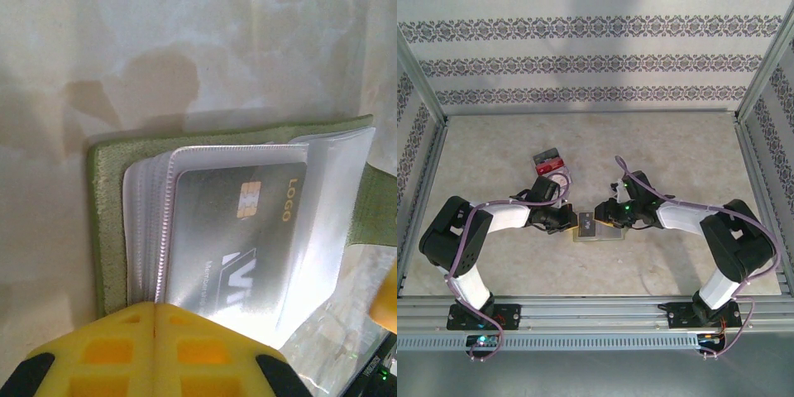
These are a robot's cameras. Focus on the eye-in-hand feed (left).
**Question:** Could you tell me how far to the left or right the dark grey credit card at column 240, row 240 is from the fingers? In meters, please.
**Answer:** Right by 0.03m

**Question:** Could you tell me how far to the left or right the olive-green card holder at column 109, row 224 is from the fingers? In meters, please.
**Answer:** Left by 0.01m

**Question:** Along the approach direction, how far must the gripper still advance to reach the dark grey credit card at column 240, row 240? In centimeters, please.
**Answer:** Approx. 2cm

